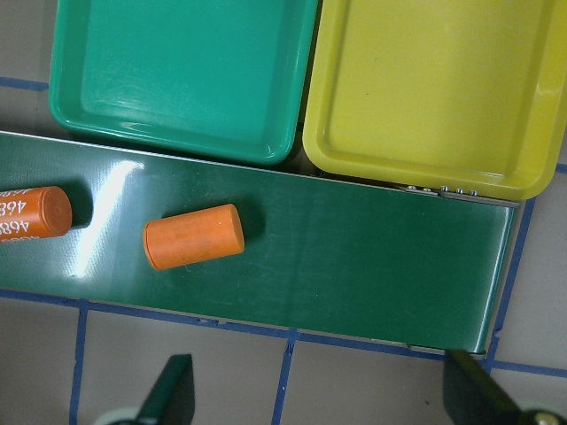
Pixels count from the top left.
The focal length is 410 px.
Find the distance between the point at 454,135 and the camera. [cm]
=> 44.7 cm or so.
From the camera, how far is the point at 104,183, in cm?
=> I'd estimate 39.0 cm.
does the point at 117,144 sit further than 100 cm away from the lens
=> No
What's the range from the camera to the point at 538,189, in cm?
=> The camera is 42.7 cm from the point at 538,189.
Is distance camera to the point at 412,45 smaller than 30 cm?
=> No
